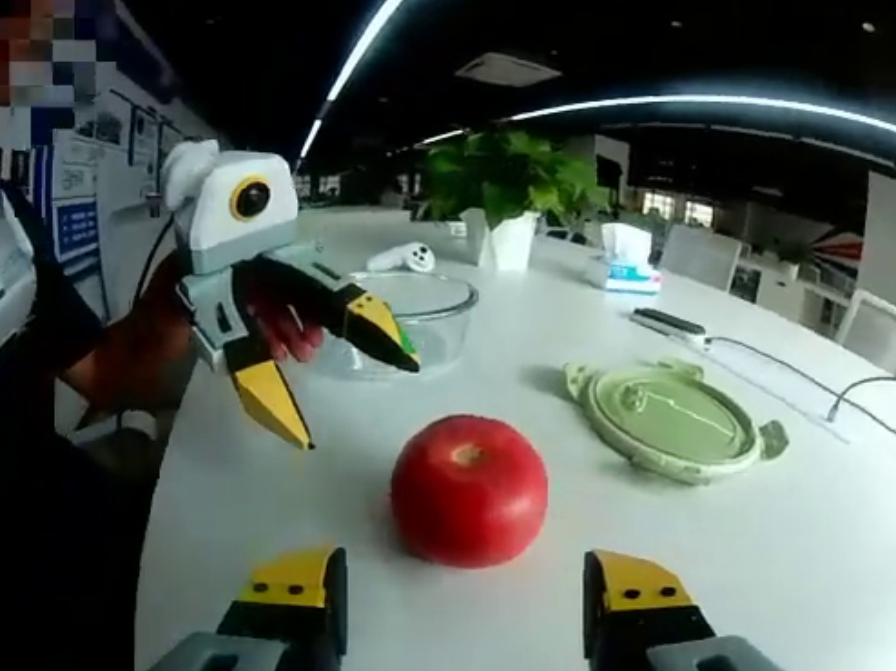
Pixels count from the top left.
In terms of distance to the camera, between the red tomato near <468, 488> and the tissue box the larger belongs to the tissue box.
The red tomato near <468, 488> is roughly 6.6 cm across.
